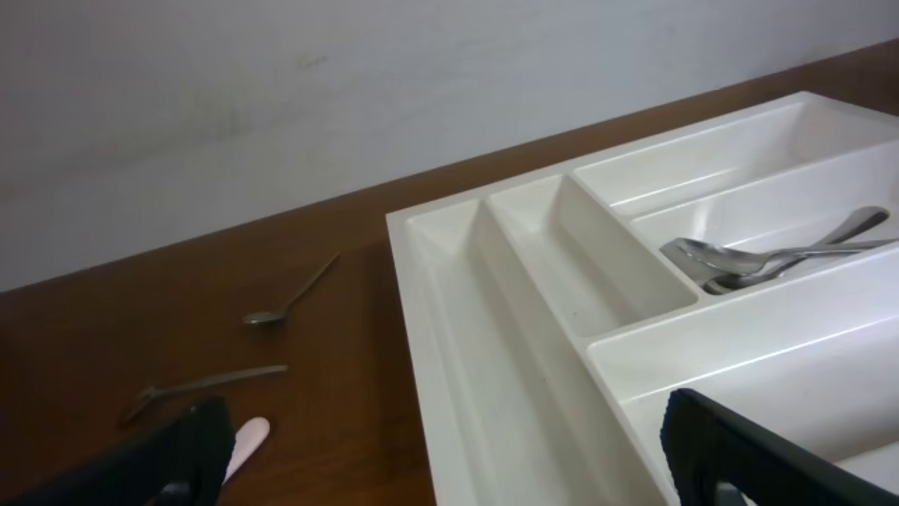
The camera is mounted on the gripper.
(1) Determine whether the metal spoon at pixel (263, 316) is positioned to the right of the gripper in the frame.
A: Yes B: No
Solution: B
(2) How far do the fingertips need to slide left or right to match up with the tray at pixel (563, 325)?
A: 6.6 cm to the right B: 6.6 cm to the left
Solution: A
(3) If the hand keeps moving straight where it points, how far until the fingertips are level with the tray?
A: 26.2 cm B: 45.7 cm C: 79.6 cm D: 15.0 cm
Solution: D
